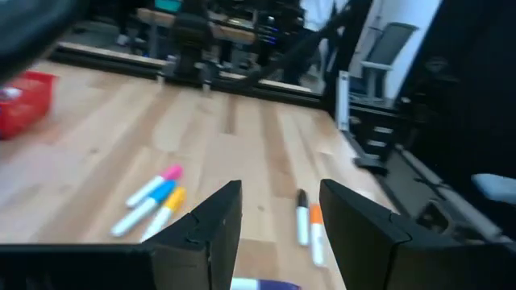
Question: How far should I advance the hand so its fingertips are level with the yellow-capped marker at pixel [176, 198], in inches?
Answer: 6.0in or so.

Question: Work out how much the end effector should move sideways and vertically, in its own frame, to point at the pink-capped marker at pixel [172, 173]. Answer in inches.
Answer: Move the gripper 4.7in left and 3.4in down.

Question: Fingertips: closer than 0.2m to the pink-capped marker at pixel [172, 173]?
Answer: nope

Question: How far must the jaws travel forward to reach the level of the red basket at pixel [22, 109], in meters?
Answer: The red basket at pixel [22, 109] is 0.229m ahead.

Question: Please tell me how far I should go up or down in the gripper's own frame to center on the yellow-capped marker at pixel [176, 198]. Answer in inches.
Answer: You'd move 3.7in down.

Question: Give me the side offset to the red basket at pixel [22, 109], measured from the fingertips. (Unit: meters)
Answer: Just about 0.315m left.

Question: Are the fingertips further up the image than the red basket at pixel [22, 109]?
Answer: Nope.

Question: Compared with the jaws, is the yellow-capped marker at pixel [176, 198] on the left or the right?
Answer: Pretty sure it's left.

